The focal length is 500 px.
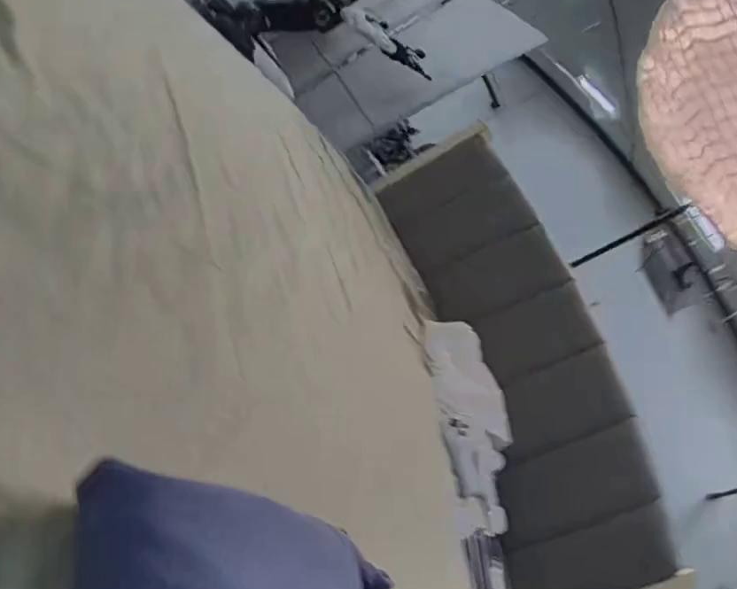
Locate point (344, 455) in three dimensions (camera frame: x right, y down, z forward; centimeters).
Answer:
(-1.5, 11.5, 35.5)

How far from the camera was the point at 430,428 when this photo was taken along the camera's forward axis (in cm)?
69.4

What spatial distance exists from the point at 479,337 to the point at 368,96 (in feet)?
8.152

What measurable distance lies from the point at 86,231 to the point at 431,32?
3.559 meters

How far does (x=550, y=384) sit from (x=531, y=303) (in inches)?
7.29

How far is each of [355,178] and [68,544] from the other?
3.953ft

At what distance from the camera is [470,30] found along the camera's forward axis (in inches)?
121.07

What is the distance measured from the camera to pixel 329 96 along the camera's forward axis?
3.441m

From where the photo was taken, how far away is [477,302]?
1.177 m

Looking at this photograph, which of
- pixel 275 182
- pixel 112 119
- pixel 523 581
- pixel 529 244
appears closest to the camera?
pixel 112 119

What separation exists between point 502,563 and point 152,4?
1067mm

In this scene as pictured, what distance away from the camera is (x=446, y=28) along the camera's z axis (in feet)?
10.462

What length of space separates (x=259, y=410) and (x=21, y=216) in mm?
162

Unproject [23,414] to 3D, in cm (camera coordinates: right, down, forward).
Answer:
(-10.4, 3.4, 12.5)

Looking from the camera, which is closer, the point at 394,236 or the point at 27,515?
the point at 27,515

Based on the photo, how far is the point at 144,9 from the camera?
0.542 metres

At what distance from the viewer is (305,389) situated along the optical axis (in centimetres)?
34.3

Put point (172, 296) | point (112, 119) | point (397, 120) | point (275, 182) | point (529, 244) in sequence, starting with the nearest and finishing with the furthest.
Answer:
point (172, 296) < point (112, 119) < point (275, 182) < point (529, 244) < point (397, 120)

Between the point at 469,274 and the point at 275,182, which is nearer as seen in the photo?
the point at 275,182

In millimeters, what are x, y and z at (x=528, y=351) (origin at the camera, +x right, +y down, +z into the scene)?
(351, 105, 1085)

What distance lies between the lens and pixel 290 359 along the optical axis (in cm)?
34.3

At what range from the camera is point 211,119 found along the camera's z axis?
47.9cm

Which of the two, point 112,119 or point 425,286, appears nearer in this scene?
point 112,119
